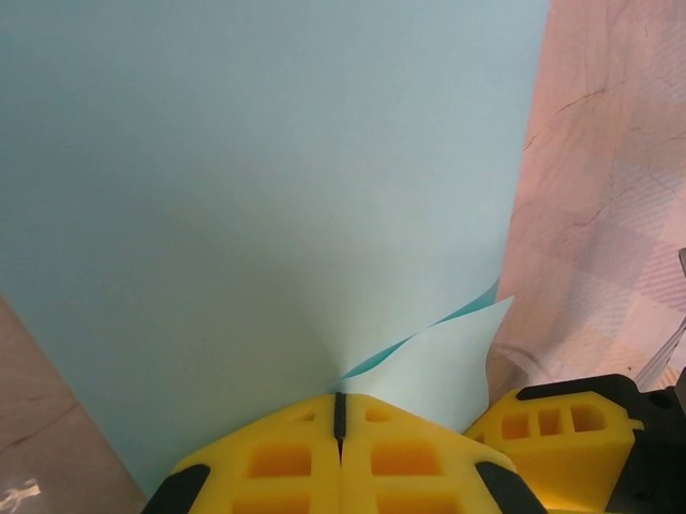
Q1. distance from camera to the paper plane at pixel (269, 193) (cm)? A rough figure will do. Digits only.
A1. 6

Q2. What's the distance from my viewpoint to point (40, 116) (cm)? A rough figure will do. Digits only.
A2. 4

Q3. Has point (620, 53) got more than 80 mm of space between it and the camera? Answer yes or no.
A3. Yes

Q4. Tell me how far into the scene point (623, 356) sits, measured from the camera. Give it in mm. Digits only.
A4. 325

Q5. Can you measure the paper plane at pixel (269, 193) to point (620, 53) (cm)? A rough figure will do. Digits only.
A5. 11

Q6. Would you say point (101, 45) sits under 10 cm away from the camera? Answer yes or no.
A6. Yes

